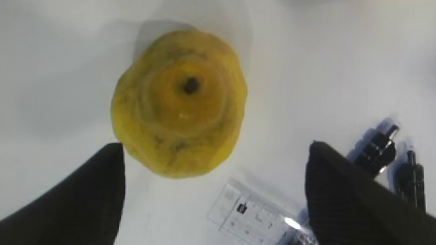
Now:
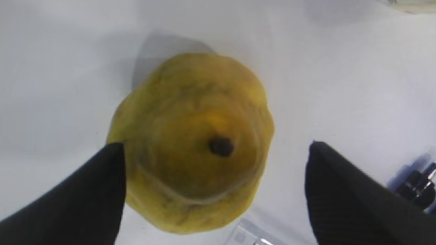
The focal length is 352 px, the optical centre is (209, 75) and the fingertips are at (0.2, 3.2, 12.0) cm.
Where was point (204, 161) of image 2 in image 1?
[180, 98]
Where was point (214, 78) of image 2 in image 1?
[193, 46]
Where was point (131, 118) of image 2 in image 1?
[130, 81]
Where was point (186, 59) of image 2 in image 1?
[173, 35]
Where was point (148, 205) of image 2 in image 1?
[145, 150]
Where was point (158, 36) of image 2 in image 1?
[152, 21]
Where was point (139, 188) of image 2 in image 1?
[138, 135]
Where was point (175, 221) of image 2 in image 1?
[166, 161]
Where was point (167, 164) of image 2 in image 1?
[154, 103]
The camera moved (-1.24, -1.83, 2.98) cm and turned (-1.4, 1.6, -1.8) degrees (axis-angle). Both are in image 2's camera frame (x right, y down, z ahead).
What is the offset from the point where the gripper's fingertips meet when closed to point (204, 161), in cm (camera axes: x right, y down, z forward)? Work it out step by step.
Match in image 1: (180, 98)
Lens distortion: small
Without the rotation = (180, 98) rotated by (1.4, -1.6, 1.8) degrees = (170, 88)
Parallax in y = 88 - 161 = -73 px
Pixels from centre = 88 - 75 = 13 px
Depth = (focal length × move down - pixels from centre × move ahead) / parallax = (352 × (-1.83) - 13 × 2.98) / (-73) = (-644.16 - 38.74) / (-73) = -682.9 / (-73) = 9.4 cm
Right of the camera = (x - centre x) × depth / focal length = (204 - 209) × 9.4 / 352 = -0.1 cm
Down from the camera = (y - centre y) × depth / focal length = (161 - 75) × 9.4 / 352 = 2.3 cm
From the fingertips = (right, down, depth) - fingertips = (-0.1, 2.3, 9.4) - (0.2, 3.2, 12.0) = (-0.3, -0.9, -2.6) cm
Between the fingers? maybe
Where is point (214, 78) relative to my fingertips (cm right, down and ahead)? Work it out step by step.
Match in image 1: (193, 46)
Lens distortion: small
Without the rotation = (193, 46) rotated by (1.4, -1.6, 1.8) degrees = (184, 37)
Parallax in y = 37 - 78 = -41 px
Pixels from centre = 37 - 75 = -38 px
Depth = (focal length × move down - pixels from centre × move ahead) / parallax = (352 × (-1.83) - (-38) × 2.98) / (-41) = (-644.16 - (-113.24)) / (-41) = -530.92 / (-41) = 12.9 cm
Right of the camera = (x - centre x) × depth / focal length = (214 - 209) × 12.9 / 352 = 0.2 cm
Down from the camera = (y - centre y) × depth / focal length = (78 - 75) × 12.9 / 352 = 0.1 cm
From the fingertips = (right, down, depth) - fingertips = (0.2, 0.1, 12.9) - (0.2, 3.2, 12.0) = (0.0, -3.1, 0.9) cm
Between the fingers? no
